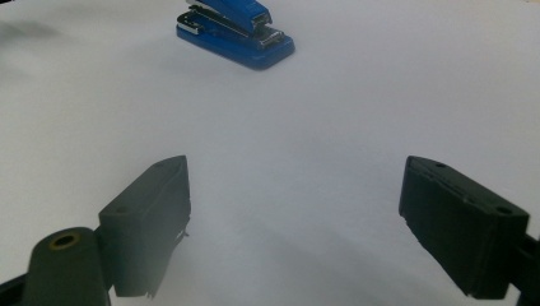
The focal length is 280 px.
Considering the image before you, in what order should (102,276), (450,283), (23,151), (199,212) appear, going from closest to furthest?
(102,276) < (450,283) < (199,212) < (23,151)

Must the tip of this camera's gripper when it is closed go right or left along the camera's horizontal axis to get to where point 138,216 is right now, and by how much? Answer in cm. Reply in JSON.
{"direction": "left", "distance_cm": 3.9}

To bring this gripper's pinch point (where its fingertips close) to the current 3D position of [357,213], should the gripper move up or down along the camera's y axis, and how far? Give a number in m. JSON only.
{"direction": "down", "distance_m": 0.024}

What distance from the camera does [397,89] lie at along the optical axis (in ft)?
0.66

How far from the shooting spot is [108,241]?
0.06 metres

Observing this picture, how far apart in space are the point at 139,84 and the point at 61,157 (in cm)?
8.6

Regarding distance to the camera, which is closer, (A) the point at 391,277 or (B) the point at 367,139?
(A) the point at 391,277

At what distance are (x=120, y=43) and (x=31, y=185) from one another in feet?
0.61

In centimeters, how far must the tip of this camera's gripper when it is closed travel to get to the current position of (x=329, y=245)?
4.4

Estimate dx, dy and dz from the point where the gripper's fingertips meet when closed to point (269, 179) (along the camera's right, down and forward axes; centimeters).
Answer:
(-0.9, 0.8, 4.5)

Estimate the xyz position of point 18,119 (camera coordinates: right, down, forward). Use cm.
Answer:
(-19.7, -2.6, 21.5)

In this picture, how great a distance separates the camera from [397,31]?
261 mm

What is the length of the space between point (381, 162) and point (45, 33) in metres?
0.40

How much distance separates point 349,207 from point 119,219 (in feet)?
0.36

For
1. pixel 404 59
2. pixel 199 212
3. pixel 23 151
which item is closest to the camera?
pixel 199 212

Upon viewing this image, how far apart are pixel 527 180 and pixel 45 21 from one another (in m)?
0.51

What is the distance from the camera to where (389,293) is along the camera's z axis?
4.44 inches

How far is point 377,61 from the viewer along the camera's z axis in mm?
229

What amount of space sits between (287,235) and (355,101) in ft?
0.37

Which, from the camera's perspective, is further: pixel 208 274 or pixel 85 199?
pixel 85 199

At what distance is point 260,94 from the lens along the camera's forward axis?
212mm

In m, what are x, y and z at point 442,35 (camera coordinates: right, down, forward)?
(0.158, -0.107, 0.250)

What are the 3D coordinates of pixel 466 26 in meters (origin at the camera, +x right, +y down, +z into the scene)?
(0.185, -0.118, 0.257)

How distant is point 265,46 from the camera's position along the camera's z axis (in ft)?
0.77

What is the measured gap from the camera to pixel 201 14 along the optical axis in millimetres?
268

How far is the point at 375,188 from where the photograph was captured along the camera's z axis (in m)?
0.15

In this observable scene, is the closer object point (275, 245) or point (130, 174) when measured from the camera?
point (275, 245)
